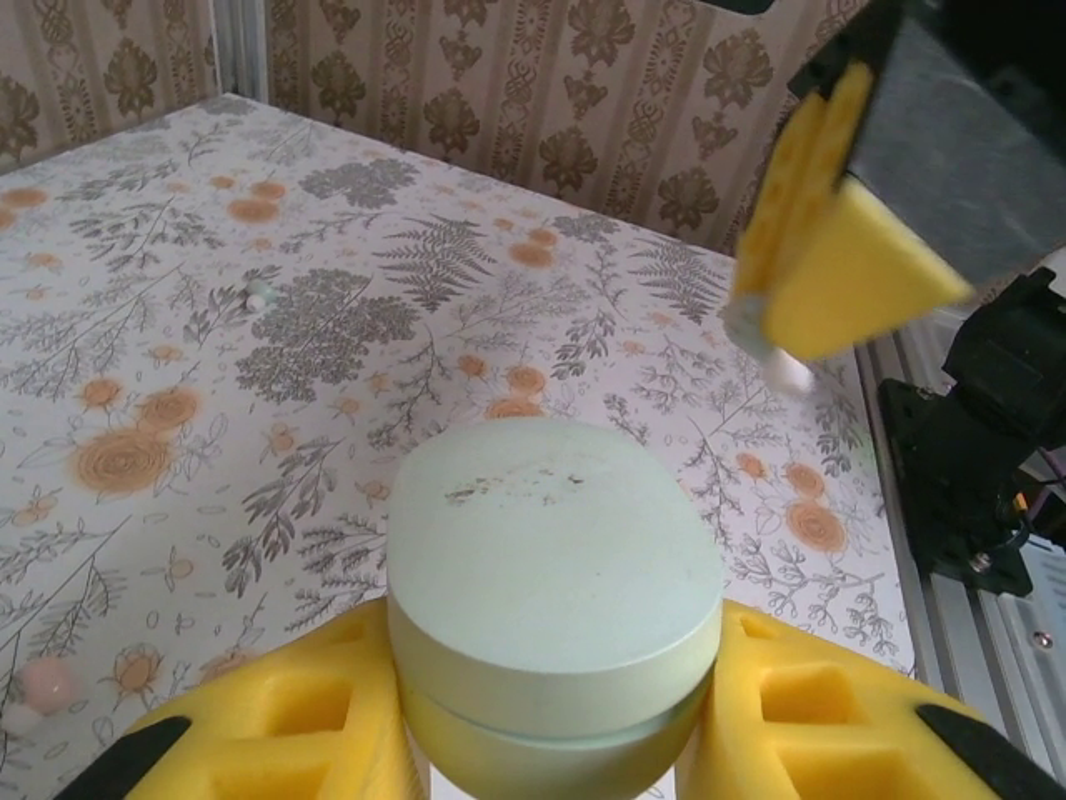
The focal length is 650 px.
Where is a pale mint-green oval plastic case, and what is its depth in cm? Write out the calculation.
Position in the image: (550, 552)
Opposite edges: (388, 610), (720, 610)
Apparent size = 720 − 388 = 332 px
Real size ≈ 3.5 cm
Depth = focal length × real size / apparent size = 650 × 3.5 / 332 = 6.9 cm
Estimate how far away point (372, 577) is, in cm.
31.7
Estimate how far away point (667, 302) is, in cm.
57.8
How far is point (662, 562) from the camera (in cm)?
7.1
